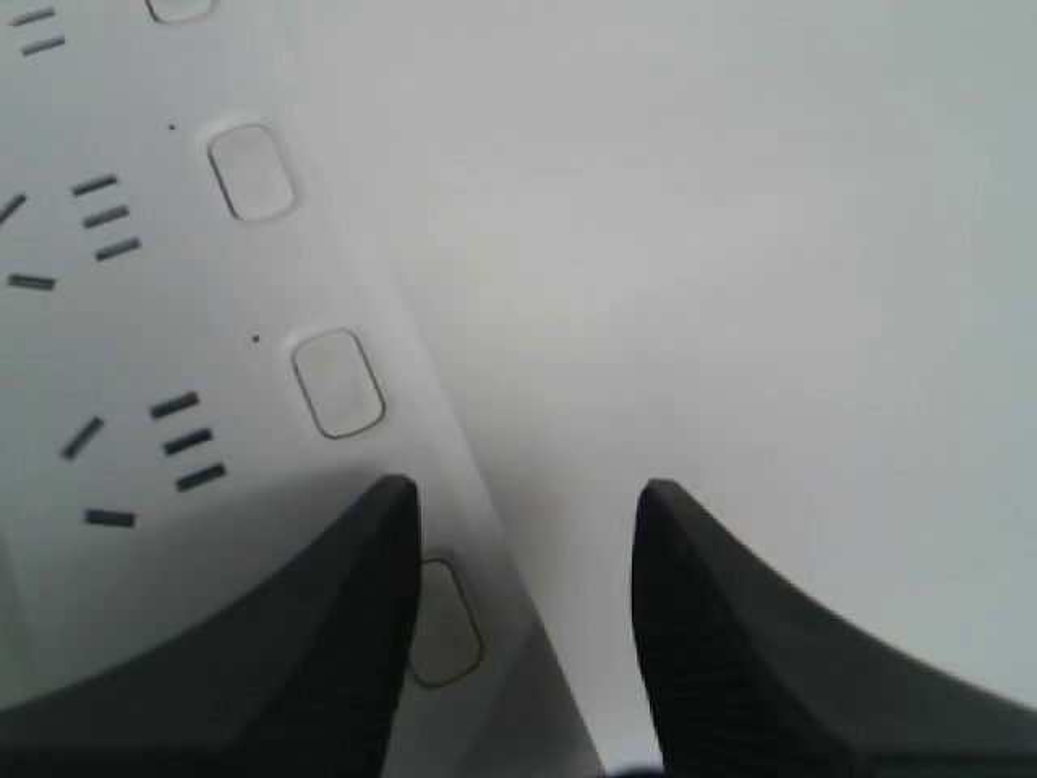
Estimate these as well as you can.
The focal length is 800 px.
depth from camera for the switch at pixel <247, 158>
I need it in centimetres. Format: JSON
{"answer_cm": 14}

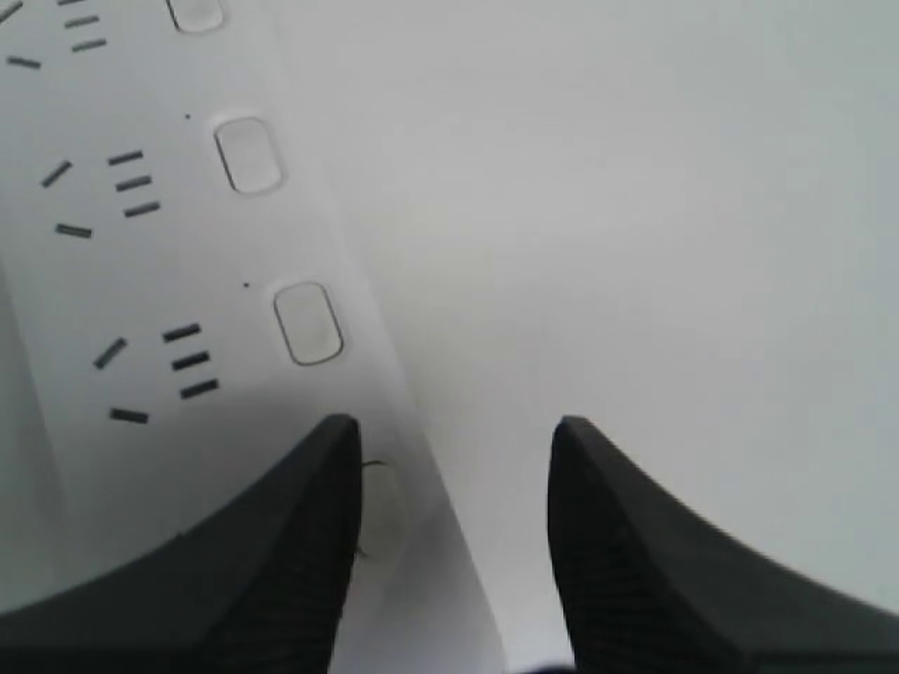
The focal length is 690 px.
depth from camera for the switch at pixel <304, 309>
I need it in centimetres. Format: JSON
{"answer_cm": 15}

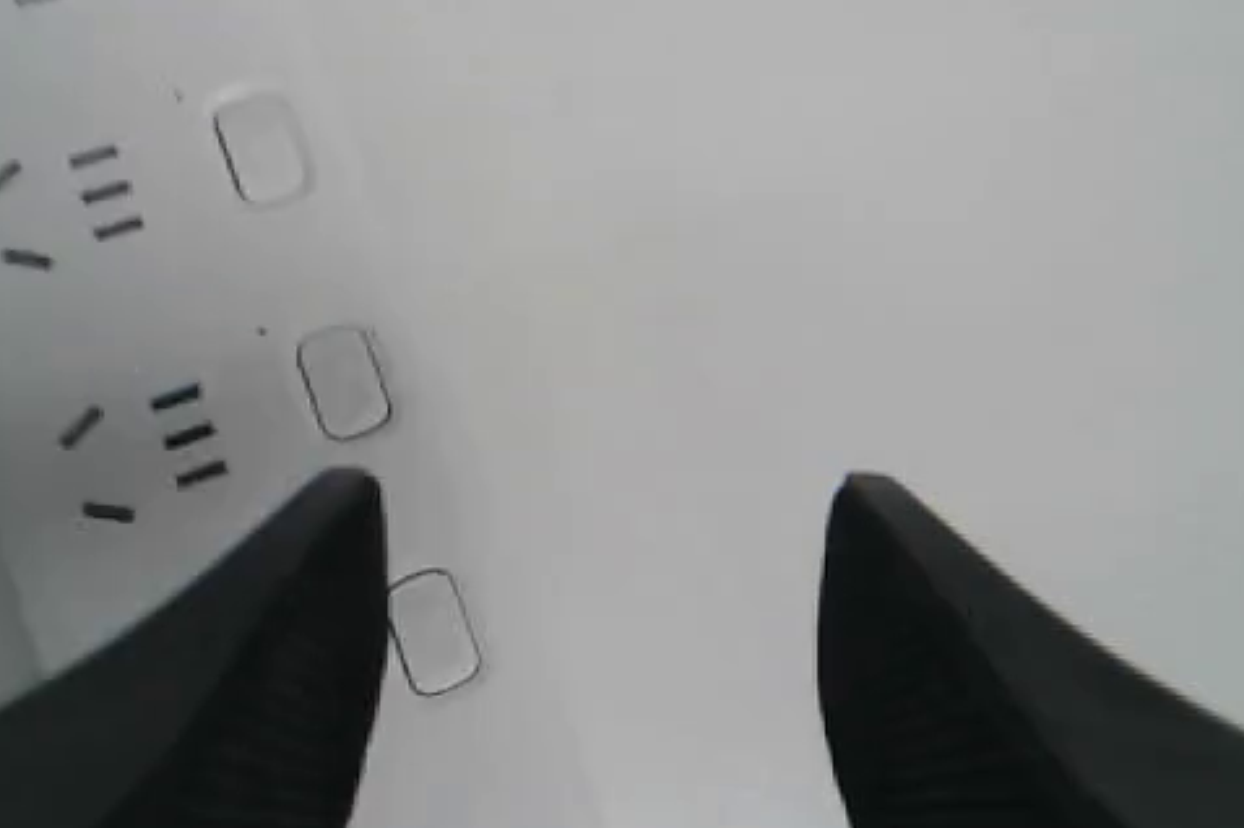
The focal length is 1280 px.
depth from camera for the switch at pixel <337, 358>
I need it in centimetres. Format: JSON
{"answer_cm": 21}

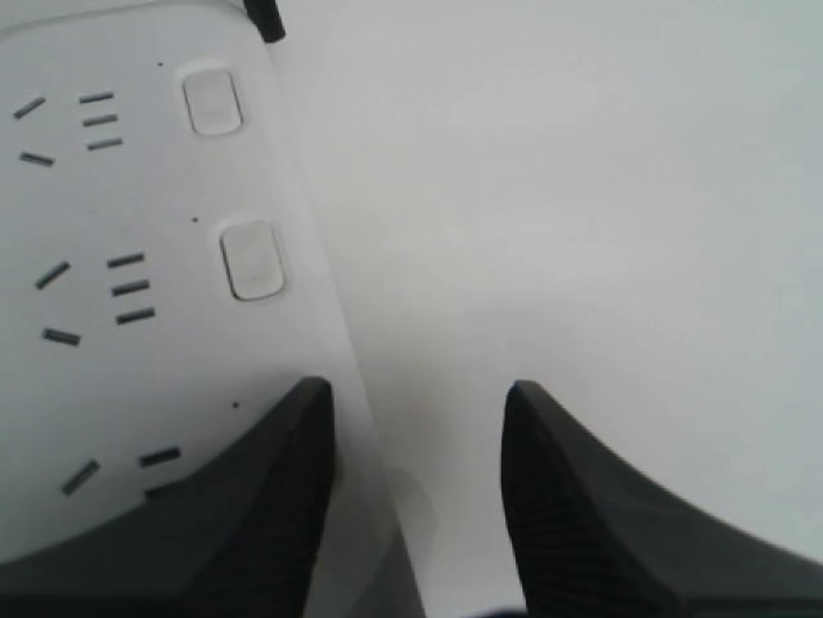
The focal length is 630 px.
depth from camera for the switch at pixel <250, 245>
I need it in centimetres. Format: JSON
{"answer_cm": 14}

